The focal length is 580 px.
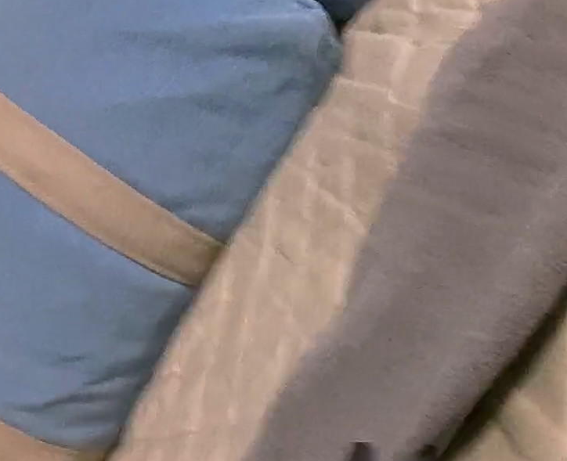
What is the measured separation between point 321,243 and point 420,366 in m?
0.15

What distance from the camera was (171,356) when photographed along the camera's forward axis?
42.0cm

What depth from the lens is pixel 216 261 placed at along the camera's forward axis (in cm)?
42.5

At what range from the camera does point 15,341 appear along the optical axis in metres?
0.39

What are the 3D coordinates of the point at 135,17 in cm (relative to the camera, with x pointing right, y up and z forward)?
(-10.6, 14.9, 37.9)

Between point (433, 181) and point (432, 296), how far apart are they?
0.04 metres

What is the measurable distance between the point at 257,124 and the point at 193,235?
88 mm

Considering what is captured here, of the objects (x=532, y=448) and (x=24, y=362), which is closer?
(x=532, y=448)

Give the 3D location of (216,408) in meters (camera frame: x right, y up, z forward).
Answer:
(-0.042, -0.105, 0.339)

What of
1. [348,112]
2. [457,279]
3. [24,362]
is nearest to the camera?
[457,279]

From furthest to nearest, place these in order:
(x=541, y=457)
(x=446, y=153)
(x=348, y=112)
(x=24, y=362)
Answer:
(x=24, y=362) → (x=348, y=112) → (x=446, y=153) → (x=541, y=457)

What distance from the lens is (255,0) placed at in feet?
1.26

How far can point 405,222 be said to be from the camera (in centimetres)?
20.4

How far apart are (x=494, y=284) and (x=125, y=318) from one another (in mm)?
308

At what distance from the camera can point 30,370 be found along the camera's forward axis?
39.4 cm

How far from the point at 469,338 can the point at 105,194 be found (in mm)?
294

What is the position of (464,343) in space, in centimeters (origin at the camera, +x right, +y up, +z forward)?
(5.2, -3.2, 16.0)

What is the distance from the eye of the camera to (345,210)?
0.994 feet

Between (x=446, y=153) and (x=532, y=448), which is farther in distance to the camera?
(x=446, y=153)

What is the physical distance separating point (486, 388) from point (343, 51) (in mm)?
300

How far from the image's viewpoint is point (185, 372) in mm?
392

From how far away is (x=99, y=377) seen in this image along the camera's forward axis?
412 mm
